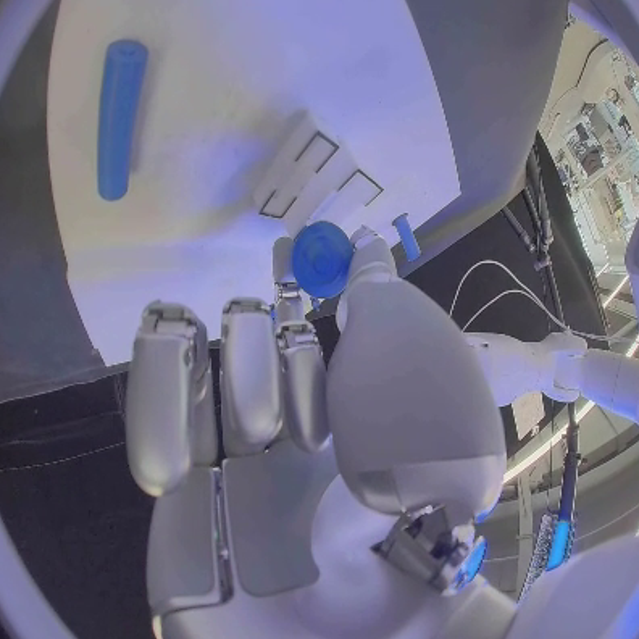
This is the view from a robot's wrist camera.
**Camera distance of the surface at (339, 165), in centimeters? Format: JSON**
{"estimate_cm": 10.9}

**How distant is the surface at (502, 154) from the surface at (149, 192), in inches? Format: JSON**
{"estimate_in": 14.4}

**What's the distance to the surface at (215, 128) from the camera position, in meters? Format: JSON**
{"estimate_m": 0.075}

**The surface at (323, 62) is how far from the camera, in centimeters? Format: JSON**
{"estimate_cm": 6.7}

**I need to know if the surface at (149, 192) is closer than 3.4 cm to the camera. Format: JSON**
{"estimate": false}

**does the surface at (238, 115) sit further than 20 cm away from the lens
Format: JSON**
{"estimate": false}

